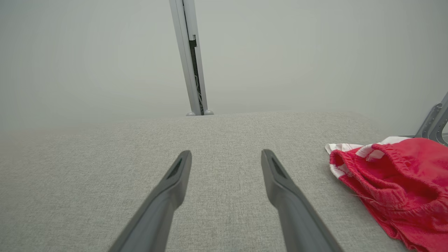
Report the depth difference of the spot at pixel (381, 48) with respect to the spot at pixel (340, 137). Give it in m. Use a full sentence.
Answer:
The depth of the spot at pixel (381, 48) exceeds that of the spot at pixel (340, 137) by 0.254m.
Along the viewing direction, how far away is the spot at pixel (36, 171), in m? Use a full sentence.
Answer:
Along the camera's viewing axis, the spot at pixel (36, 171) is 0.252m out.
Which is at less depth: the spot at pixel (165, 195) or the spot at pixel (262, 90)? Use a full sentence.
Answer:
Of the spot at pixel (165, 195) and the spot at pixel (262, 90), nearest the camera position is the spot at pixel (165, 195).
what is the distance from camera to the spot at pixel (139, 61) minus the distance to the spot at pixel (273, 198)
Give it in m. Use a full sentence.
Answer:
The depth gap between the spot at pixel (273, 198) and the farther spot at pixel (139, 61) is 0.492m.
